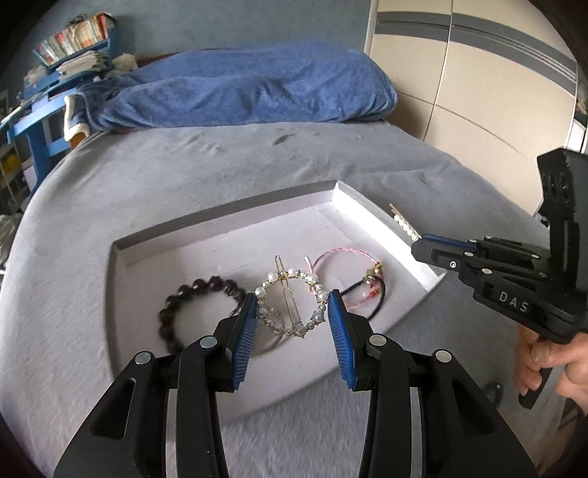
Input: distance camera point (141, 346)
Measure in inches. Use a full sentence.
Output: The camera sees point (141, 346) at a depth of 5.6 in.
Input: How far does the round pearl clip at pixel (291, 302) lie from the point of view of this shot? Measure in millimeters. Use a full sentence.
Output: The round pearl clip at pixel (291, 302) sits 193 mm from the camera.
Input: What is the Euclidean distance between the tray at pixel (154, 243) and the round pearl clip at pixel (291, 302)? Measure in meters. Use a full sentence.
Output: The vector from the tray at pixel (154, 243) to the round pearl clip at pixel (291, 302) has a length of 0.153 m.
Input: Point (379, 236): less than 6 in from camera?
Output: no
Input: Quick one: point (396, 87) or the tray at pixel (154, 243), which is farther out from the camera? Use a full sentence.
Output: Comparing how far the tray at pixel (154, 243) and point (396, 87) are from the camera, the farther is point (396, 87).
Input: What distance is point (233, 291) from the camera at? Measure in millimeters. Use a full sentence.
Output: The distance between the lens and point (233, 291) is 186 mm.
